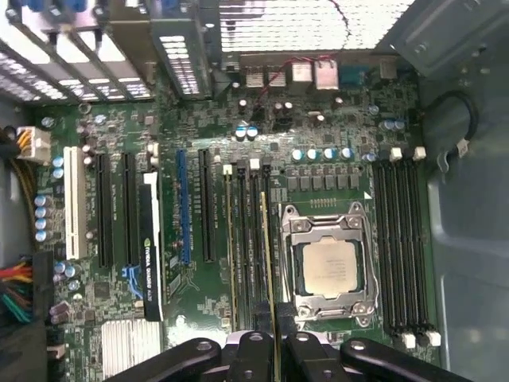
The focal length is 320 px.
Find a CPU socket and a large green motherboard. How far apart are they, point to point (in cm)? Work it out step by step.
CPU socket: at (329, 280), depth ≈ 25.2 cm
Large green motherboard: at (219, 157), depth ≈ 26.0 cm
Difference in the image plane ≈ 13.3 cm
Depth difference = 26.0 - 25.2 = 0.8 cm
Total distance = sqrt(difference in the image plane^2 + depth difference^2) = sqrt(13.3^2 + 0.8^2) = 13.3 cm
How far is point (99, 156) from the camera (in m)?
0.246
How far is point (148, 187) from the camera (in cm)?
18.8
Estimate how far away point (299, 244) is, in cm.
25.6
